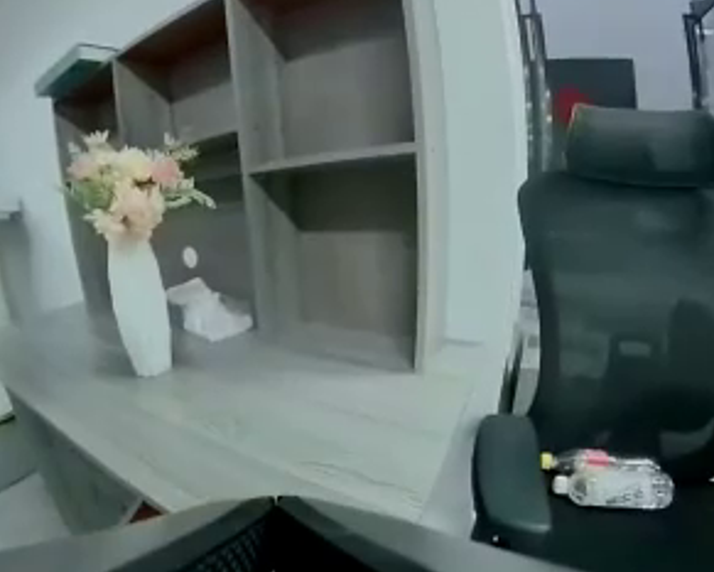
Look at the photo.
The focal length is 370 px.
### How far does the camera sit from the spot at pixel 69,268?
112.1 cm

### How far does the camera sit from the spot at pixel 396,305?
62.6 cm

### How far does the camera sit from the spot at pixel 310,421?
39.2 cm

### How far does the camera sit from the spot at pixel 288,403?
42.7 cm

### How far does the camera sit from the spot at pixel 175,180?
43.1 cm

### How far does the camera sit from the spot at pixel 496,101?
50.1 cm

